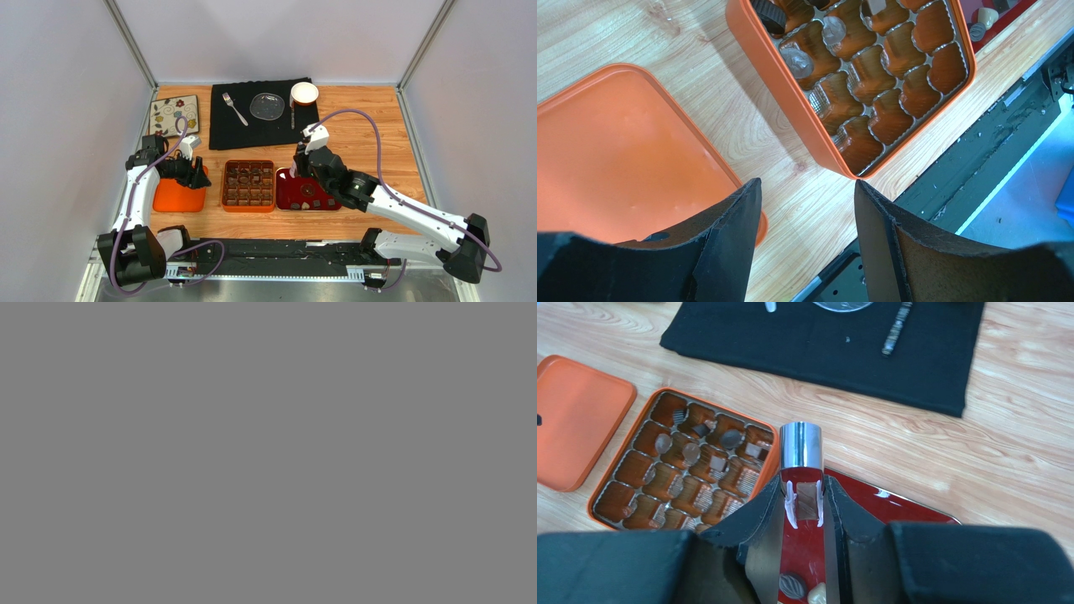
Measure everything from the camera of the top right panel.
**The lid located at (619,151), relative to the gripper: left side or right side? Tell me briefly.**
left

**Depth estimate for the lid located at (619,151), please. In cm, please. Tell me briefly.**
Roughly 20.3 cm from the viewpoint.

